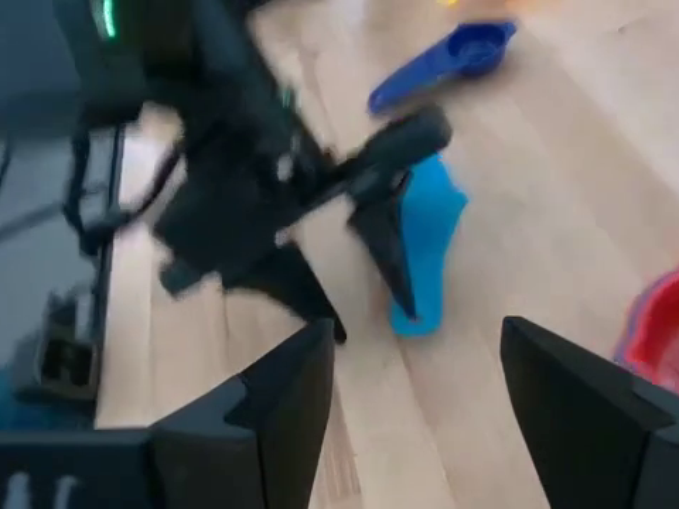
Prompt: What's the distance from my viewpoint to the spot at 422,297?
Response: about 27.1 centimetres

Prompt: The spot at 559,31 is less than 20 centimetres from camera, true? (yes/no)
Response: no

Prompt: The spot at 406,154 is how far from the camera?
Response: about 20.2 centimetres

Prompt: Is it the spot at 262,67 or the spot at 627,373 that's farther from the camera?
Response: the spot at 262,67

